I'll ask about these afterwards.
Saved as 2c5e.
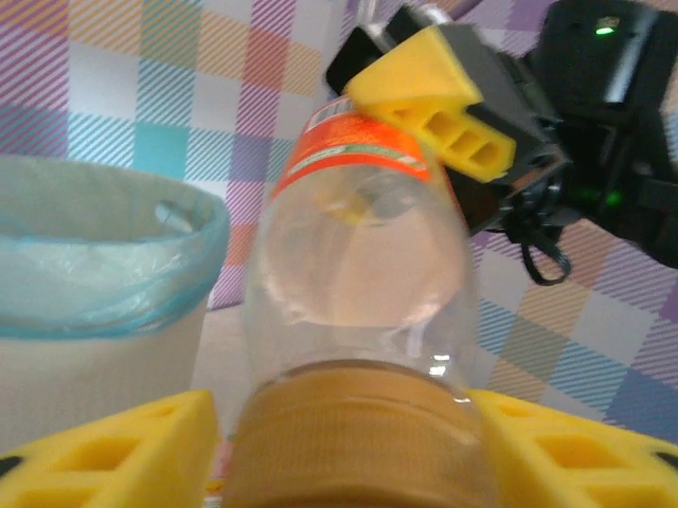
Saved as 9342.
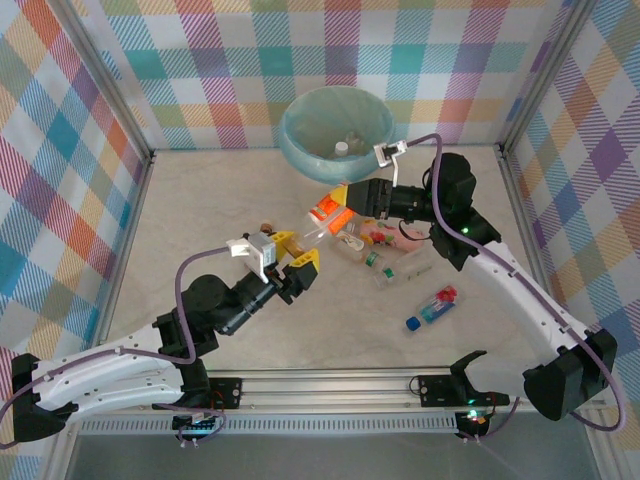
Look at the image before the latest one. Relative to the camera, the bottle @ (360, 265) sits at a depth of 88 millimetres.
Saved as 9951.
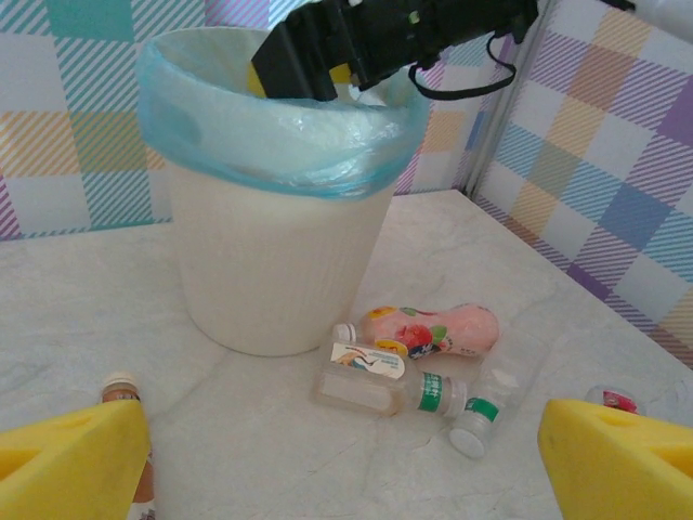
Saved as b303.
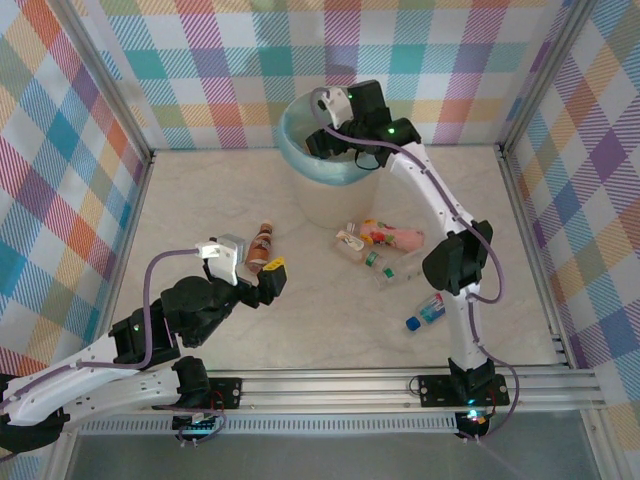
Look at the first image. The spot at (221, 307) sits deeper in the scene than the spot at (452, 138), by 726 millimetres.
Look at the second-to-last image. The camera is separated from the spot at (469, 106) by 868 millimetres.
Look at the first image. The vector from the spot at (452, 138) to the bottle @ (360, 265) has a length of 75 millimetres.
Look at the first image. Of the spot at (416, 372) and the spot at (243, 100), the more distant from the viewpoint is the spot at (243, 100).
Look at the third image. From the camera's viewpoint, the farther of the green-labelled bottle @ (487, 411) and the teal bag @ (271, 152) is the green-labelled bottle.
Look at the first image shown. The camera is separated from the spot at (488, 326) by 747 millimetres.
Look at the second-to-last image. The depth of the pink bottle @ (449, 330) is 503 millimetres.
